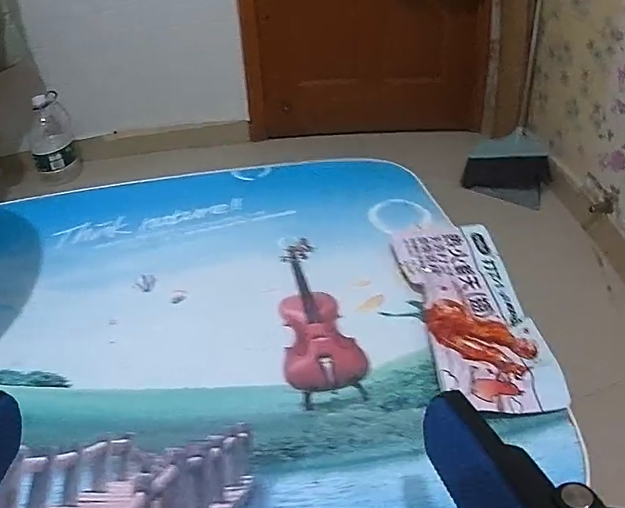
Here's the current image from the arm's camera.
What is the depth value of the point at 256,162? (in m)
1.59 meters

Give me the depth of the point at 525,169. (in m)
1.40 meters

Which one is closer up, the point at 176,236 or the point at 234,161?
the point at 176,236

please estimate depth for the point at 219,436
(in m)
0.22 meters

